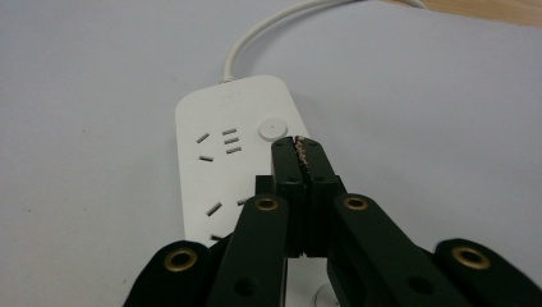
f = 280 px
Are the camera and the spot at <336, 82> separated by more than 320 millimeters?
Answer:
No
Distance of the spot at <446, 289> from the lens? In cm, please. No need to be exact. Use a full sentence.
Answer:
Measured from the camera, the spot at <446, 289> is 5 centimeters away.
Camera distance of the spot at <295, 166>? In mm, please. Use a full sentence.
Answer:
Measured from the camera, the spot at <295, 166> is 87 millimeters away.
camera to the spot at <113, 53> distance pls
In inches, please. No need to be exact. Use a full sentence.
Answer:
The spot at <113, 53> lies at roughly 10 inches from the camera.
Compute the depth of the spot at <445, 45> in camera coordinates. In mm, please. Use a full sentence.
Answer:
In this image, the depth of the spot at <445, 45> is roughly 219 millimeters.
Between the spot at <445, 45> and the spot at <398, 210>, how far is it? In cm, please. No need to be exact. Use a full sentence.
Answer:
Measured in 3D, the distance from the spot at <398, 210> to the spot at <445, 45> is 16 centimeters.
